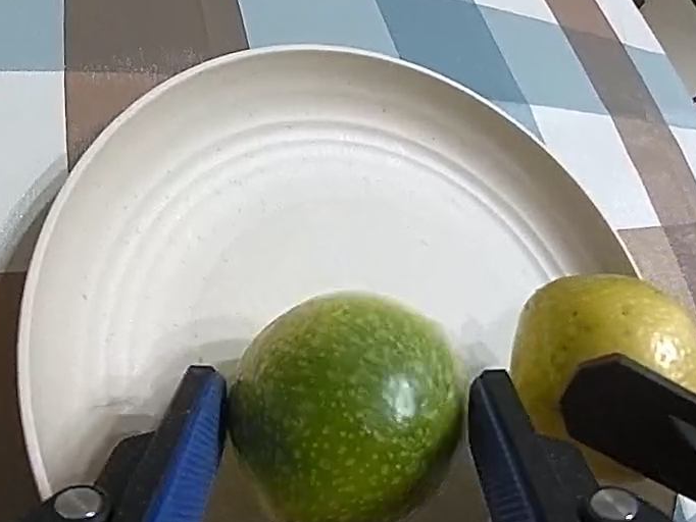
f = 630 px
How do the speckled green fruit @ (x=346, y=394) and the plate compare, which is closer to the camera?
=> speckled green fruit
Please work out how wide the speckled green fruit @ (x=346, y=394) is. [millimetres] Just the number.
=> 44
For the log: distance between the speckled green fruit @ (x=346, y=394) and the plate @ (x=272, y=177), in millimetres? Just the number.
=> 91
